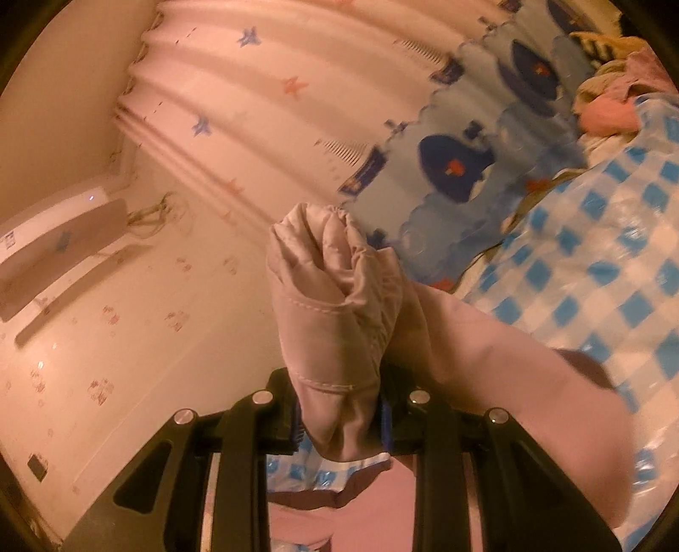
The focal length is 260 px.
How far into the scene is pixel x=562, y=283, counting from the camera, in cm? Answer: about 35.9 centimeters
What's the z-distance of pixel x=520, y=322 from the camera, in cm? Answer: about 44.1 centimeters
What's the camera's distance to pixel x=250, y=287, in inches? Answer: about 52.7 inches
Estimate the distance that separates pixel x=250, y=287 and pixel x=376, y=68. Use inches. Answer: about 45.9 inches
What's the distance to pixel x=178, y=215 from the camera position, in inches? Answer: about 49.3 inches
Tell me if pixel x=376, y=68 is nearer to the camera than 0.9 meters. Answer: yes
